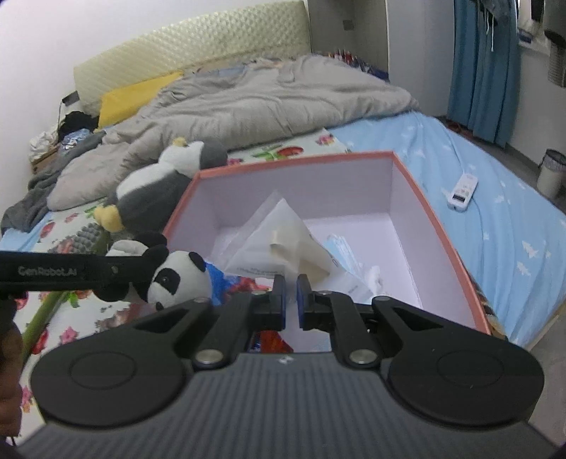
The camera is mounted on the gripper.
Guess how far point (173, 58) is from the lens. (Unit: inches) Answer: From the viewpoint of this photo, point (173, 58) is 57.9 inches away.
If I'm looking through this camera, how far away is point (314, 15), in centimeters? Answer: In this image, the depth of point (314, 15) is roughly 154.2 centimeters.
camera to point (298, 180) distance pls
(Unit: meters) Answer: The camera is separated from point (298, 180) by 0.398 meters.
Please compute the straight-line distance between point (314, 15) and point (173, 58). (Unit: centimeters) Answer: Point (314, 15) and point (173, 58) are 109.1 centimeters apart.
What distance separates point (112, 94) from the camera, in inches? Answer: The range from the camera to point (112, 94) is 55.0 inches.
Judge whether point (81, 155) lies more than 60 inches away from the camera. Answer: No.
